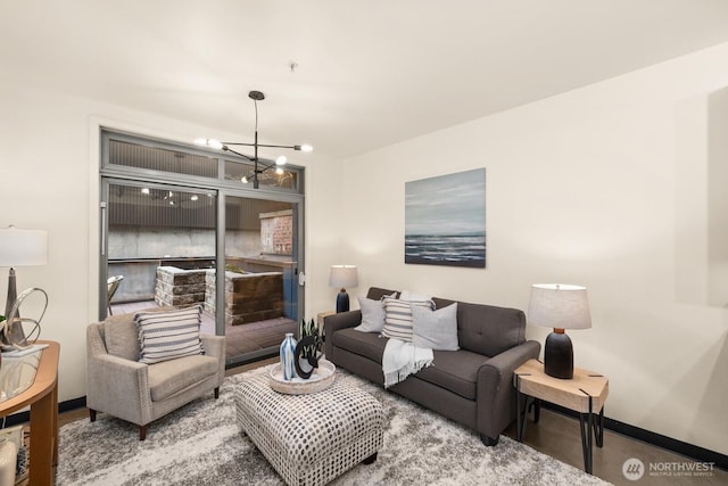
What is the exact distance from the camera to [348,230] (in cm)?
482

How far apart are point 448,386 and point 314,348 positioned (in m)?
1.09

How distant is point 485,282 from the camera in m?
3.27

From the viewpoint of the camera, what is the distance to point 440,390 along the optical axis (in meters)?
2.55

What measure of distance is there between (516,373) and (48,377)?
114 inches

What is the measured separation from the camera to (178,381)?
98.4 inches

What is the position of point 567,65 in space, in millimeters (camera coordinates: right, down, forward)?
(1485, -1298, 2334)

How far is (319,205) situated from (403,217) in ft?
4.27

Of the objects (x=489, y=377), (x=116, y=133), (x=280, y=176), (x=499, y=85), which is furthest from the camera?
(x=280, y=176)

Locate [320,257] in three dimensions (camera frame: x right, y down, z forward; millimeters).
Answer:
(-636, 215, 4637)

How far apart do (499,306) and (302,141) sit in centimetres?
300

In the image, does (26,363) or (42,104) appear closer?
(26,363)

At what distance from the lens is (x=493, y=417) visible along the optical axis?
7.27 ft

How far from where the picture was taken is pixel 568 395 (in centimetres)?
207

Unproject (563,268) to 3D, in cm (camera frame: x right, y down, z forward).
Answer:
(172, 22, 274)

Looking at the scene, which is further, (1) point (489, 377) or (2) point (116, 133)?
(2) point (116, 133)

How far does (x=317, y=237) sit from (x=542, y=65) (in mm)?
3244

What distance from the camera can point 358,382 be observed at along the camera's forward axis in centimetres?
327

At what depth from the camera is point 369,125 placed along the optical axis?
11.6ft

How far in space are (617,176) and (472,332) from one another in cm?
173

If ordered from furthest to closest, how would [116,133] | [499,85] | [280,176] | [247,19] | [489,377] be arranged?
[280,176], [116,133], [499,85], [489,377], [247,19]

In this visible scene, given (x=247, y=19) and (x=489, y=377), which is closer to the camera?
(x=247, y=19)

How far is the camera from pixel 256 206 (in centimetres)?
414
